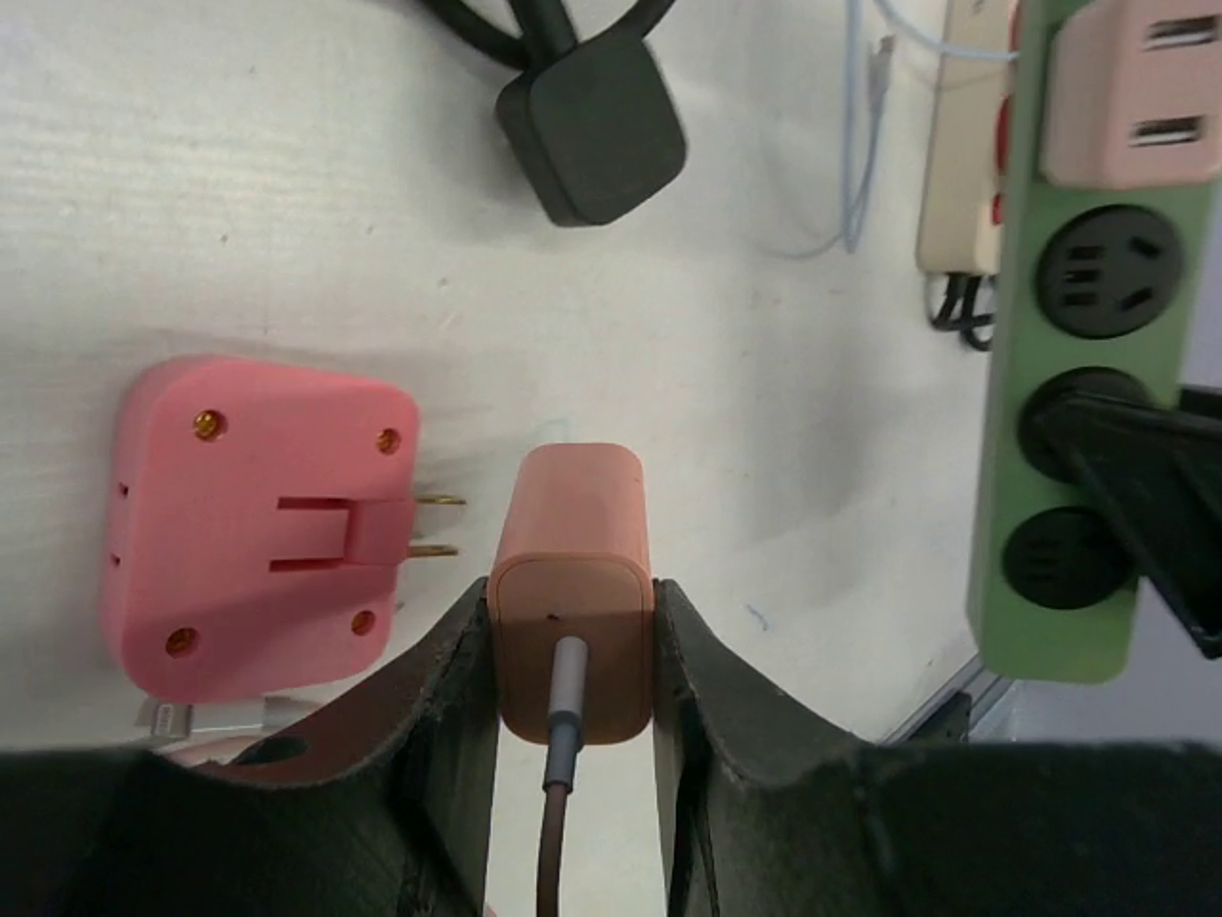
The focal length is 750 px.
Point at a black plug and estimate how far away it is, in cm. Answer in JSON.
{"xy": [592, 130], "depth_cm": 16.4}
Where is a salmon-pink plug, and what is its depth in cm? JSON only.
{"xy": [573, 574], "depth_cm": 11.8}
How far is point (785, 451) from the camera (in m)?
0.314
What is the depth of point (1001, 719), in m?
0.690
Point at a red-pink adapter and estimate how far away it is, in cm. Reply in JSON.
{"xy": [256, 526], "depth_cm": 13.9}
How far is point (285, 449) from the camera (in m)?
0.141
